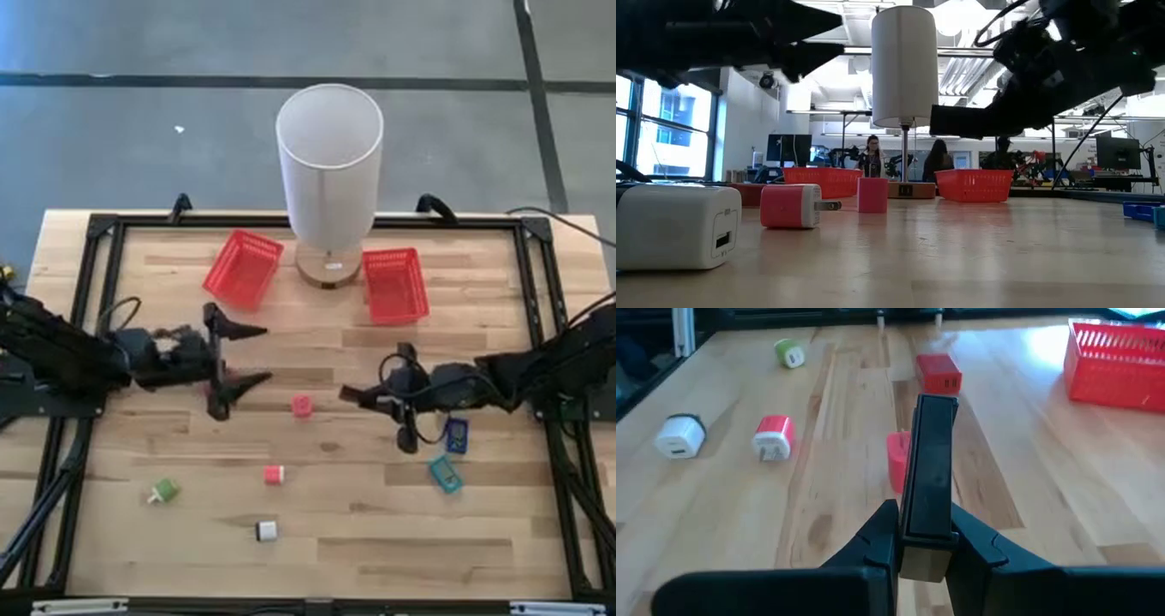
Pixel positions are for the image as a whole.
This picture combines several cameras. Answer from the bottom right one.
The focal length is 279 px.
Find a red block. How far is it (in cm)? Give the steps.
Location: (939, 373)
Opposite edges: (922, 374), (962, 374)
Size in pixels = 962 − 922 = 40 px
Physical size ≈ 4.8 cm
Depth = focal length × physical size ÷ size in pixels = 279 × 4.8 ÷ 40 = 33.5 cm
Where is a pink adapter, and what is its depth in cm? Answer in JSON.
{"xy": [898, 461], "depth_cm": 20.9}
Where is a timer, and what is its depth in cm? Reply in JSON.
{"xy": [929, 479], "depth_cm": 8.5}
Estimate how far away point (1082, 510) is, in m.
0.217
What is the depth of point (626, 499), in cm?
23.3
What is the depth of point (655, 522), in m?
0.217
